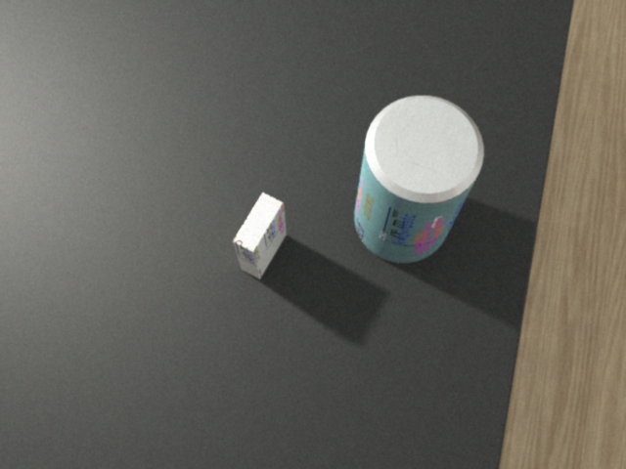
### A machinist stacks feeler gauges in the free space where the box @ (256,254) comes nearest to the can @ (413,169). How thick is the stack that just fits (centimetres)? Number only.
4.8

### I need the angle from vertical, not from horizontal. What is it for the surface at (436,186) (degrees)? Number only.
90

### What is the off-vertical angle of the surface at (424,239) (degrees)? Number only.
0

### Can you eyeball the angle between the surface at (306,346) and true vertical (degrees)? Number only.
90

